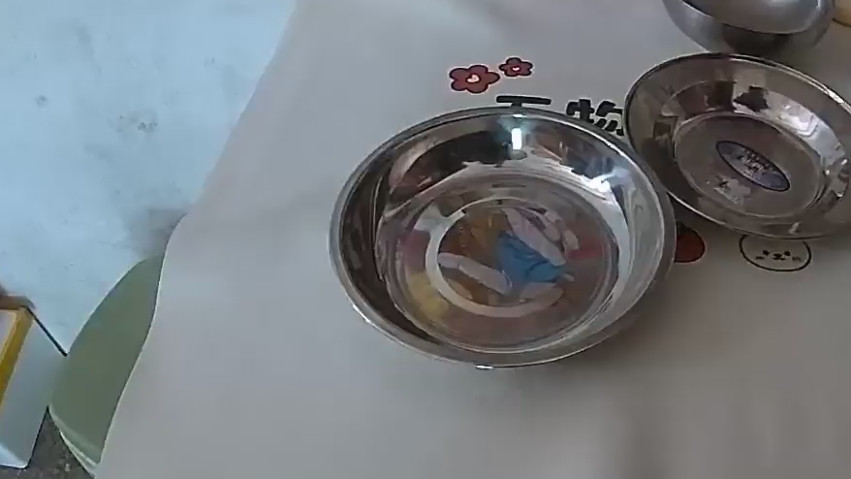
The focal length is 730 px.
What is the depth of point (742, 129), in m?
0.43
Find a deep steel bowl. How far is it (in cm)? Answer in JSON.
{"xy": [490, 236], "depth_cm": 37.8}
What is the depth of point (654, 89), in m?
0.42
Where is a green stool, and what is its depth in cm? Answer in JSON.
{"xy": [103, 358], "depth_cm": 64.5}
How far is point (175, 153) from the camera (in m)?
0.70
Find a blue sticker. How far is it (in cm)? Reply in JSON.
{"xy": [754, 166], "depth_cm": 41.4}
